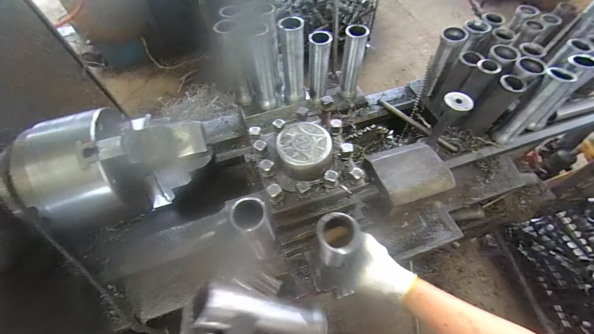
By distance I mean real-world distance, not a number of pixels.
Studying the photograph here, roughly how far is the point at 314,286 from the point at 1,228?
1.649 ft

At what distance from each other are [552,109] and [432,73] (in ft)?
0.962

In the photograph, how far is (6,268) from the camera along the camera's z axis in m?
0.372

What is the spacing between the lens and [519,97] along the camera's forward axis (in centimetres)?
57.4

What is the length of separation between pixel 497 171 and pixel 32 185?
3.234 ft

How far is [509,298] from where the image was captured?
1.178 m

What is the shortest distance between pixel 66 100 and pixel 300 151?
0.692m

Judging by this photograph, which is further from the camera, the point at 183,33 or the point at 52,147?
the point at 183,33

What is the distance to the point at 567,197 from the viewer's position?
95.0cm

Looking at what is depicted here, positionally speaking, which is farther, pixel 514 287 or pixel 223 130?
pixel 514 287

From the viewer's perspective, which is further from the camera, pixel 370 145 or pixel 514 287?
pixel 514 287

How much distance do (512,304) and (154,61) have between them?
9.629ft

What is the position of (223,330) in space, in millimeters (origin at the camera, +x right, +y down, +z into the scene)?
(-81, 181, 277)

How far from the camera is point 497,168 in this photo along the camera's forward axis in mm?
674

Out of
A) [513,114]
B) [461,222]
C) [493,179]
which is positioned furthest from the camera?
[461,222]

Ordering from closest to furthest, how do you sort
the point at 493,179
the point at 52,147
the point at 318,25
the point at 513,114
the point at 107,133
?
the point at 52,147
the point at 107,133
the point at 513,114
the point at 493,179
the point at 318,25

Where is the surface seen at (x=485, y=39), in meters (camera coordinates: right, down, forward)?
(0.479, -0.324, 0.633)

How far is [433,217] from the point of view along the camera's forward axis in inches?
21.13

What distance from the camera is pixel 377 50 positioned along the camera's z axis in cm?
220.8

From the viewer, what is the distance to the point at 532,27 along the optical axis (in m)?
0.656

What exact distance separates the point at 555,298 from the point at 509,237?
0.268m

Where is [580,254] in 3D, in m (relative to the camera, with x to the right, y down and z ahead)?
(1.062, 0.326, 0.933)

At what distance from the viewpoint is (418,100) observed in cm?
73.2
